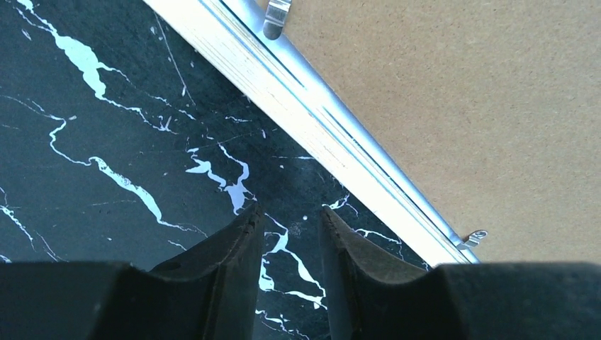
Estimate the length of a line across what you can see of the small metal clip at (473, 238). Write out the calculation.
Actual size ≈ 2.3 cm
Endpoints: (458, 249), (486, 231)
Size in pixels = √((486 − 458)² + (249 − 231)²) = 33 px
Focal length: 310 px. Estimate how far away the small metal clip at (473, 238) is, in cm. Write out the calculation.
Distance from the camera = focal length × actual size / size in pixels = 310 × 2.3 / 33 = 21.6 cm
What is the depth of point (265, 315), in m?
0.228
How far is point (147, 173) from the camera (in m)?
0.162
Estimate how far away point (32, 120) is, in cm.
14.1
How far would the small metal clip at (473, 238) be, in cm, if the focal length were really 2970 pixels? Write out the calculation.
Distance from the camera = focal length × actual size / size in pixels = 2970 × 2.3 / 33 = 207.0 cm
